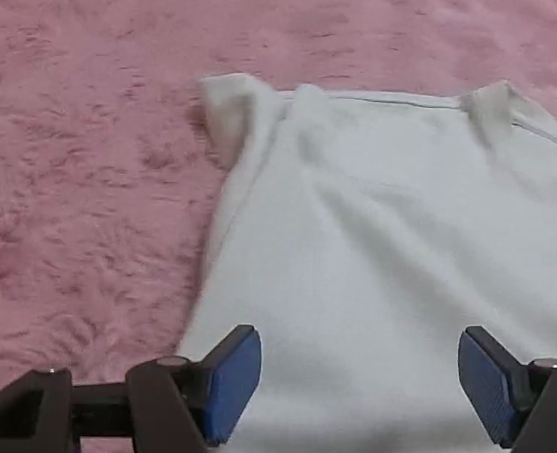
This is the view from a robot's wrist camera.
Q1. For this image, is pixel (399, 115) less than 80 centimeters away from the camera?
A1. yes

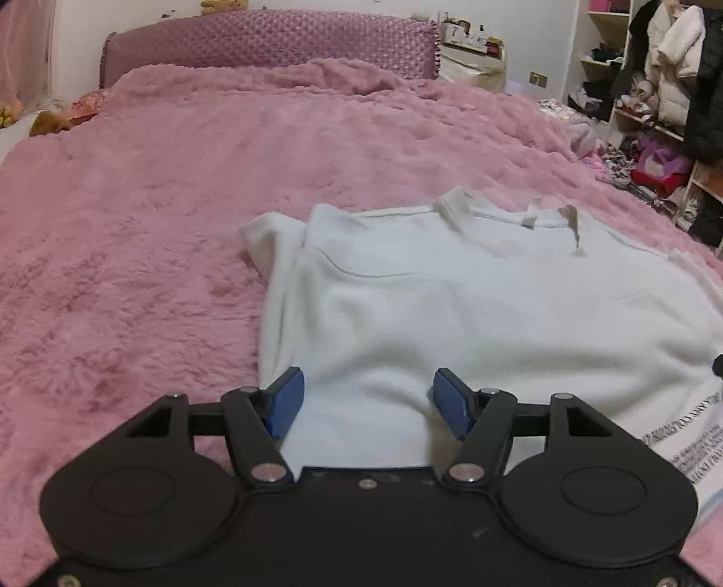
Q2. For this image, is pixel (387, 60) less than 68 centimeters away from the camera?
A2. no

